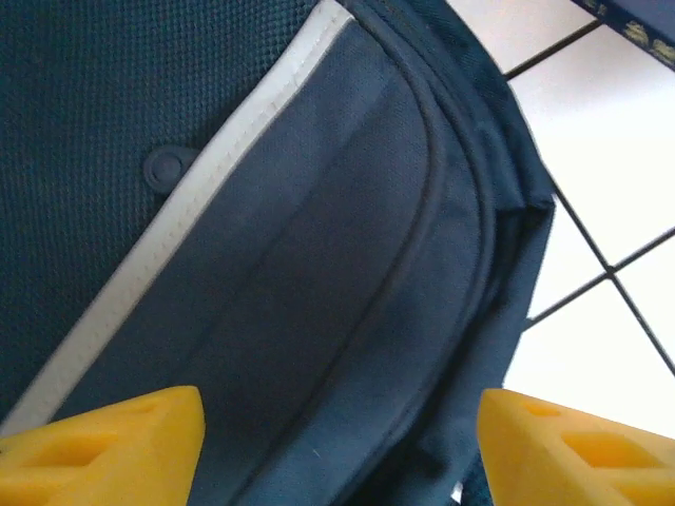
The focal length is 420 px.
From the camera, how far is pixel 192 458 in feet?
0.294

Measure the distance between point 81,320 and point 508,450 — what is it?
11.1 cm

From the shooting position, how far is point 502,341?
132 millimetres

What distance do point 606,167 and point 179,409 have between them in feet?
0.664

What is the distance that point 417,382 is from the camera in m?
0.128

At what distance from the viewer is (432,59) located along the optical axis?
0.429ft

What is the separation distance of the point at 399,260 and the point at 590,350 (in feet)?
0.405

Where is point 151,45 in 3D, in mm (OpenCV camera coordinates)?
(-52, -59, 117)

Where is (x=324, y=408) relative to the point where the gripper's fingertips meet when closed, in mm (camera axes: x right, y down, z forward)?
(-5, 10, 27)

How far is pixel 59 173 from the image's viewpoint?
11.5 cm

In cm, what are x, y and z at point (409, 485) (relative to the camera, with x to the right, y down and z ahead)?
(2.3, 7.1, 12.8)

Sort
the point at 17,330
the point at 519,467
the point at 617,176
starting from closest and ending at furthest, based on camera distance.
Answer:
1. the point at 519,467
2. the point at 17,330
3. the point at 617,176

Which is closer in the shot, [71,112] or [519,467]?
[519,467]

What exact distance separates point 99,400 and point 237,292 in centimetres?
4.9

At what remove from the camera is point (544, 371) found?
184 millimetres

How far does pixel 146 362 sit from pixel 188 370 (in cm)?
1.2

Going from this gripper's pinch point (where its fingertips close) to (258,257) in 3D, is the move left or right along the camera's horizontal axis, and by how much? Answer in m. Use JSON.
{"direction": "left", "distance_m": 0.023}

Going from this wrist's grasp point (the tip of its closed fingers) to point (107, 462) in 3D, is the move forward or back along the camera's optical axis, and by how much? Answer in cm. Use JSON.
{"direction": "back", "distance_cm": 3.2}

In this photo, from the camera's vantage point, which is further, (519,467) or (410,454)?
(410,454)

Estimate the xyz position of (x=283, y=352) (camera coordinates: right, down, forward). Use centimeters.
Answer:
(-1.5, 2.7, 11.7)

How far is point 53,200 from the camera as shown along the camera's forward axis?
0.374ft

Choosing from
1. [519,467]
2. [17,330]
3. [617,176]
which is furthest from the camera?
[617,176]

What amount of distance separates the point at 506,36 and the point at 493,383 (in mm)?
159

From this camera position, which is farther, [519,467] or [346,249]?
[346,249]

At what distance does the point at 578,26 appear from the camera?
0.636 ft

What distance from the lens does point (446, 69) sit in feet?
0.442

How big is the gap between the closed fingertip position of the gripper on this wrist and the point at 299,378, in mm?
27
